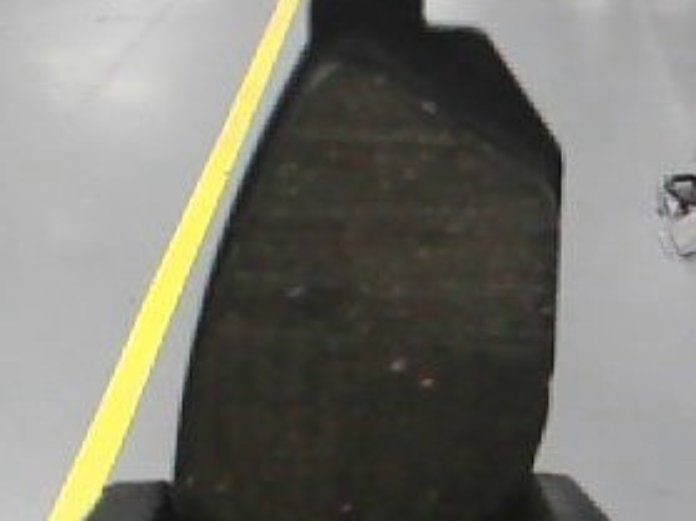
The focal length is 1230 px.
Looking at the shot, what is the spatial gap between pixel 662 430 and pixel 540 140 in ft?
5.932

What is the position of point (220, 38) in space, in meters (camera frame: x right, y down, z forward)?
(-0.335, -0.583, 3.238)

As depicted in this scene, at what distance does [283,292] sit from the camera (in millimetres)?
116

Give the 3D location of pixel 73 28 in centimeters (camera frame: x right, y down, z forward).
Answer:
(-72.8, -61.6, 327.2)

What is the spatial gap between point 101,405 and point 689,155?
147.4cm

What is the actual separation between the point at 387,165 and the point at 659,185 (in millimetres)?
2548

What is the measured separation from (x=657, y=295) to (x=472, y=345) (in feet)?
7.043

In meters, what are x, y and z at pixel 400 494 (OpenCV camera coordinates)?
(0.005, 0.022, 0.116)

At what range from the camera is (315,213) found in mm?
117

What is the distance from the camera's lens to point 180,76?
3.008 m

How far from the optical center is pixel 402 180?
0.117 metres

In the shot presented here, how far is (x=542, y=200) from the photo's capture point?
11.8 cm

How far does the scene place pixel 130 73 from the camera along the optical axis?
3018 mm

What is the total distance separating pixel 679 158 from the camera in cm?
268.5

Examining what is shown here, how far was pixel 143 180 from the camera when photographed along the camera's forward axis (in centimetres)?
249.7

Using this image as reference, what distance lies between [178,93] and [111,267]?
81.8cm

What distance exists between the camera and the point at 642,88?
303.5cm

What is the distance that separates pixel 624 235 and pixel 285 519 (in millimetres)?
2331
